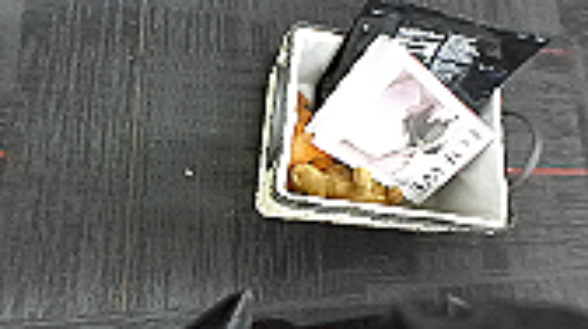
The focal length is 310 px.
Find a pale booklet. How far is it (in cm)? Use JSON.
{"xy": [397, 131], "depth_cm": 47.8}
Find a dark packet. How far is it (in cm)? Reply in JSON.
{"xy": [439, 47], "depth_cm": 44.7}
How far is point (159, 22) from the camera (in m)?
0.591
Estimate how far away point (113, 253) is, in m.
0.511
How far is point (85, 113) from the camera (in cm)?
53.4
